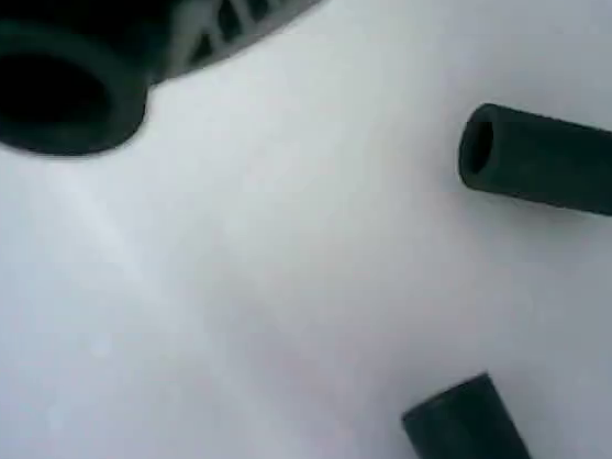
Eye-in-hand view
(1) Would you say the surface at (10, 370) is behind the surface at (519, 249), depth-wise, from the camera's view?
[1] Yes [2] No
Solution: 2
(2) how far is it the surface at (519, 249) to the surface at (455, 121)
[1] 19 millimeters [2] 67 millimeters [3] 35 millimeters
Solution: 3
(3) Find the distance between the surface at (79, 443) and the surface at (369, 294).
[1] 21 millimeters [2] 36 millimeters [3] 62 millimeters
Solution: 3
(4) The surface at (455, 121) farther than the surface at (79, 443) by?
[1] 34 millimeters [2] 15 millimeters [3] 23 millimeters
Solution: 1
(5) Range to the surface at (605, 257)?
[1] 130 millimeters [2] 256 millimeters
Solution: 1
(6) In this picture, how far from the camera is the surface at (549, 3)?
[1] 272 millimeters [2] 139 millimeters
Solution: 2
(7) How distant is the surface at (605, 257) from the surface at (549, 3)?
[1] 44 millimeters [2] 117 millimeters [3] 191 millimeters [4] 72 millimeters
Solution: 4
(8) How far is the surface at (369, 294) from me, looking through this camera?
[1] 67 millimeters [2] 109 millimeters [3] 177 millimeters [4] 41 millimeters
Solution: 2
